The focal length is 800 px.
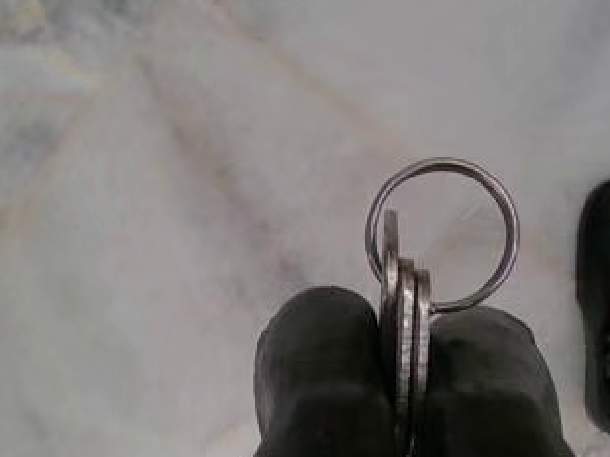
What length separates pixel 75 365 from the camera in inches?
27.94

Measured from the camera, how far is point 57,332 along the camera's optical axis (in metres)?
0.71

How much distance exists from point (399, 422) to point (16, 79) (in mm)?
708

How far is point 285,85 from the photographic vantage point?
2.137ft

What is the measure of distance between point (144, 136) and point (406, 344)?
623 millimetres

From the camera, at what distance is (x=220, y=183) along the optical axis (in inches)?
26.01

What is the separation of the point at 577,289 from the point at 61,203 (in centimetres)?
43.7

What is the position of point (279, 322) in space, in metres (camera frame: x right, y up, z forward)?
(-0.003, -0.012, 0.096)

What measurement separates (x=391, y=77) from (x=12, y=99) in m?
0.32

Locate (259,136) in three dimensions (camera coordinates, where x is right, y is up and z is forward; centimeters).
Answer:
(-3.7, 7.3, 65.5)

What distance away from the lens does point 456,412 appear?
2.78 inches

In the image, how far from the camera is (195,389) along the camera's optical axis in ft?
2.25

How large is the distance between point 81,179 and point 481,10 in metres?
0.36

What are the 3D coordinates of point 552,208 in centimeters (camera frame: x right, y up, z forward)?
(19.2, 1.5, 61.4)

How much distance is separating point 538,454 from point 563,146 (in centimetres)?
58.0

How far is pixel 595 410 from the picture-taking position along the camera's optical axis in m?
0.59

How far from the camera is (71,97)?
69.8 cm

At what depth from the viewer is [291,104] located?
649 millimetres
